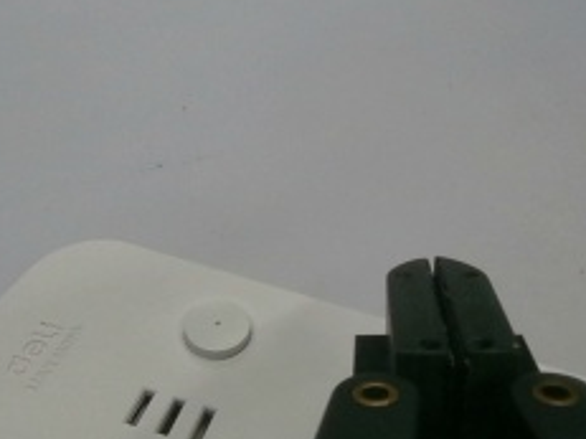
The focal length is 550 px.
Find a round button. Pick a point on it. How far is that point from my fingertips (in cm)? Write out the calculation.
Where the fingertips would meet: at (422, 311), depth ~ 11.4 cm
Round button: at (216, 323), depth ~ 12.0 cm
Ahead = object depth - fingertip depth = 12.0 - 11.4 = 0.6 cm
Right of the fingertips ~ -4.4 cm
Down from the fingertips ~ 0.3 cm
Distance = sqrt(ahead**2 + right**2 + down**2) = sqrt(0.6**2 + (-4.4)**2 + 0.3**2) = 4.5 cm
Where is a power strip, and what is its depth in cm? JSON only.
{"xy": [145, 369], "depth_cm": 11.1}
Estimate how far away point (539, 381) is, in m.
0.071
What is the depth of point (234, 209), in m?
0.189
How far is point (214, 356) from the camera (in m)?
0.115
